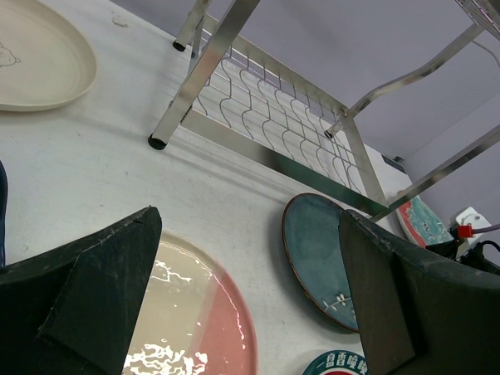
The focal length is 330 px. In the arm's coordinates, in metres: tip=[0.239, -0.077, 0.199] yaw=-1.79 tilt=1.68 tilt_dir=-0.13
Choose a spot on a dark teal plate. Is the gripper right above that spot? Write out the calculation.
Dark teal plate: at (320, 255)
Where the gripper would land: (106, 344)
Gap right in the picture ≈ 0.242 m
Gap up in the picture ≈ 0.174 m
Picture right, in the arm's axes = (cos(yaw), sin(yaw)) = (cos(-1.79), sin(-1.79)) = (-0.217, -0.976)
Picture up, in the arm's axes = (-sin(yaw), cos(yaw)) = (0.976, -0.217)
Move = gap right × picture right + gap up × picture up = 0.242 × (-0.217, -0.976) + 0.174 × (0.976, -0.217) = (0.117, -0.274) m
New position = tip + move = (0.239, -0.077) + (0.117, -0.274) = (0.356, -0.351) m
Length of the move = √(0.117² + (-0.274)²) = 0.298 m
Lined up (within 0.02 m)? 0.298 ≥ 0.02, so no
